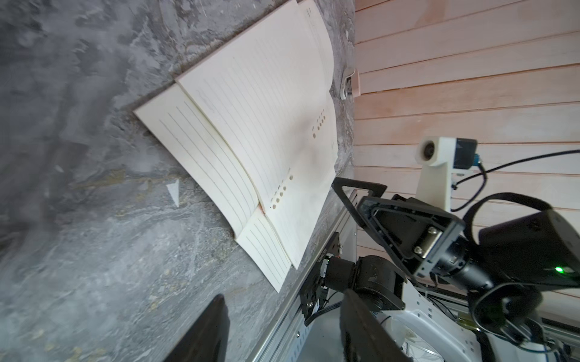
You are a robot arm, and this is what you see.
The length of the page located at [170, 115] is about 5 in.
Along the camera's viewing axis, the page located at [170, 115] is 6 in out.
